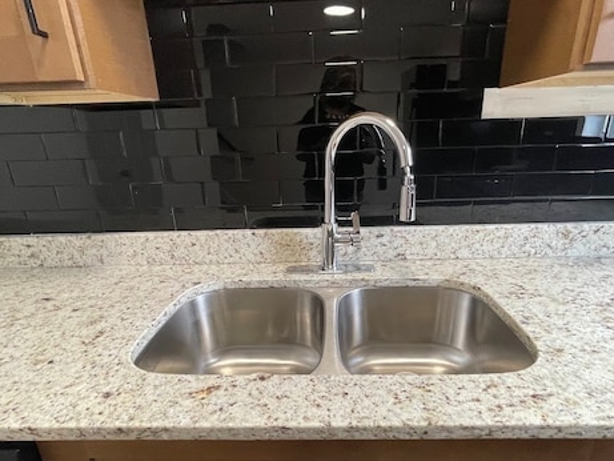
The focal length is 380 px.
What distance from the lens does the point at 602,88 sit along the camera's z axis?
98cm

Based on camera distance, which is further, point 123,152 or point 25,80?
point 123,152

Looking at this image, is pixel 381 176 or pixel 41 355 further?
pixel 381 176

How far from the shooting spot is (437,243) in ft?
3.62

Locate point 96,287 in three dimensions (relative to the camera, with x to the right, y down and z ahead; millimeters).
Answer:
(-565, 155, 1040)

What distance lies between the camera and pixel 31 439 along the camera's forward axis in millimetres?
583

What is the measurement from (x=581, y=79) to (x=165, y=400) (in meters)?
1.12

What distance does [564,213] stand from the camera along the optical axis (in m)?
1.08

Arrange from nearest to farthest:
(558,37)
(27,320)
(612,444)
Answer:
(612,444) → (558,37) → (27,320)

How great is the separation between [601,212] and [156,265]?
132cm

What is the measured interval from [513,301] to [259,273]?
66 cm

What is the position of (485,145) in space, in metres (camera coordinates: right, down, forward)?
(0.50, -0.23, 1.05)

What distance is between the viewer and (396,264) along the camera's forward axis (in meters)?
1.10

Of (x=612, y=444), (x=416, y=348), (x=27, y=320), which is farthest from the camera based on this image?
(x=416, y=348)

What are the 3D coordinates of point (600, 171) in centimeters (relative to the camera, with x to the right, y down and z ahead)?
(82, -16, 104)

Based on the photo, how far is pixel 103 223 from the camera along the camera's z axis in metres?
1.17

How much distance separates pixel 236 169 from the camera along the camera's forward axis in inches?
43.6

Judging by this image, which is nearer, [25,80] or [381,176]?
[25,80]

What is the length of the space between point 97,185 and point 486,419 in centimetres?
113

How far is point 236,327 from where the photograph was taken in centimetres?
108

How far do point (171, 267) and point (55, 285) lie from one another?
0.98 feet

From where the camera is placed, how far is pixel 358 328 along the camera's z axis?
1037 millimetres

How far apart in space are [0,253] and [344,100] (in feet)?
3.71
